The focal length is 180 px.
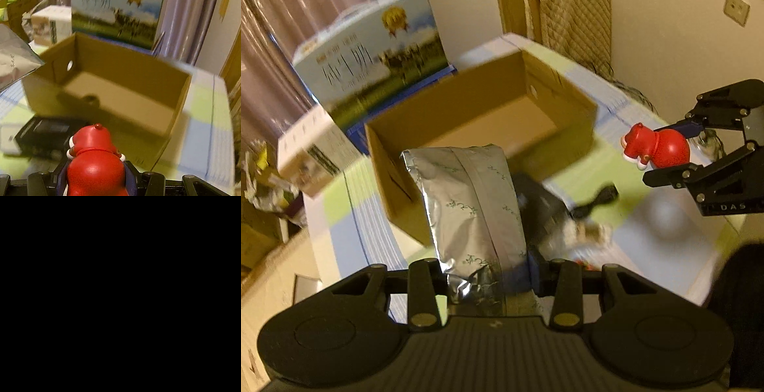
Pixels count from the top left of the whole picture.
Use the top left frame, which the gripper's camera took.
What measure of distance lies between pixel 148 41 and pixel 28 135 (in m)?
0.41

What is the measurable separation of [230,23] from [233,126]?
45.0 cm

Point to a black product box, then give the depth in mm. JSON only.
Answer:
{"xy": [49, 135], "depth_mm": 303}

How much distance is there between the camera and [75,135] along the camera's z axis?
0.14 meters

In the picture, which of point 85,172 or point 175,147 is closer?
point 85,172

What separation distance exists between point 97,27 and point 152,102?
0.28 meters

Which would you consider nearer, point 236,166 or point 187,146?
point 187,146

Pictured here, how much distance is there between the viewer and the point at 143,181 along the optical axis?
0.10 metres

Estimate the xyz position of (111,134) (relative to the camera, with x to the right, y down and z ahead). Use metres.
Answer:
(-0.015, 0.067, 0.334)

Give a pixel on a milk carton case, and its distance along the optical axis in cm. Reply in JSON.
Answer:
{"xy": [116, 8], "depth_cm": 48.9}

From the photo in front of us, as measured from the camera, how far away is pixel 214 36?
3.232ft

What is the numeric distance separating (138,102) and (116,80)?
9.2cm

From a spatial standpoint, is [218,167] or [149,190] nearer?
[149,190]

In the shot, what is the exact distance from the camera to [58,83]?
50.9 centimetres

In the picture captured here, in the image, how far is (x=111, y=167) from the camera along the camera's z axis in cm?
11.3

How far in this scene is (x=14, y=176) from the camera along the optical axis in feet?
1.00

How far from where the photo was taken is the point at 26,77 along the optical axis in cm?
35.6

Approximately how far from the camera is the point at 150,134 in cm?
28.6

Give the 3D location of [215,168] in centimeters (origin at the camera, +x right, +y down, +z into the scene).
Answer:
(23.8, 16.1, 38.7)
